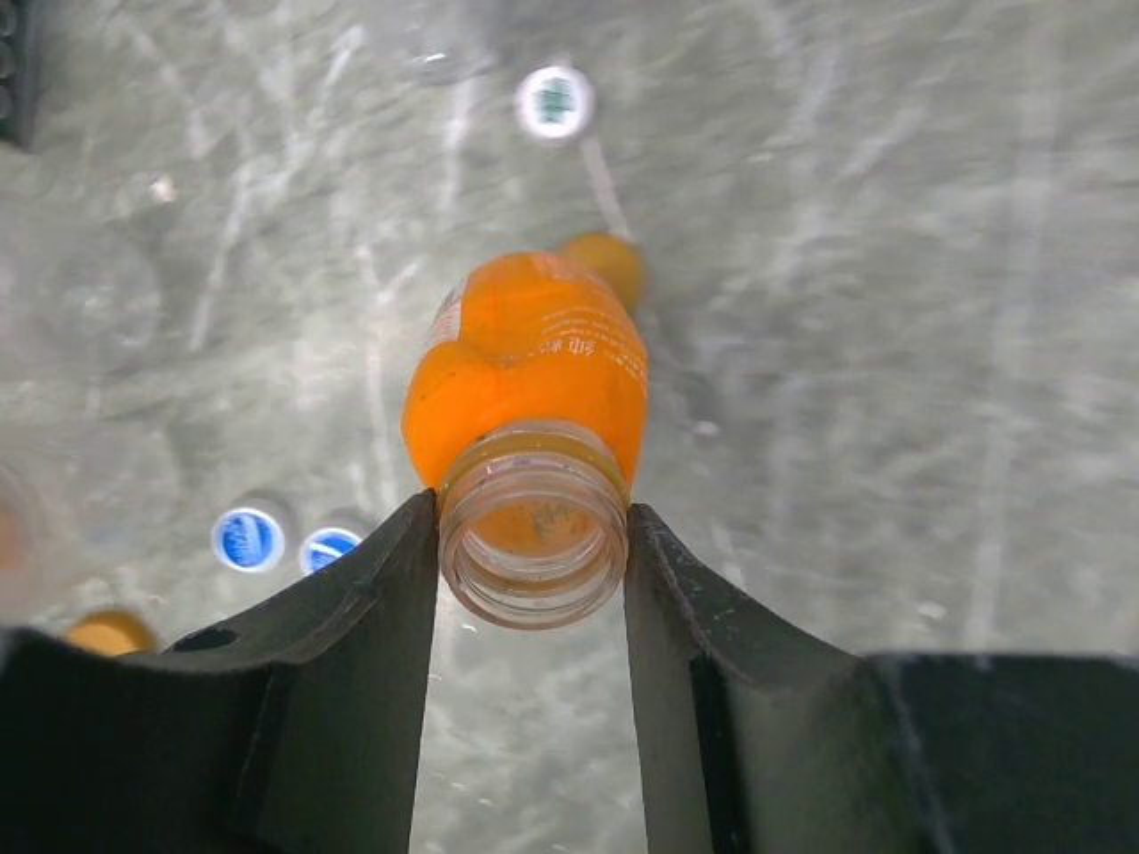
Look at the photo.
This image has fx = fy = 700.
Against the squat orange bottle at [527, 395], in depth from the camera, the white cap at [556, 96] is farther.
Vertical direction of the squat orange bottle at [527, 395] from the white cap at [556, 96] in the frame: down
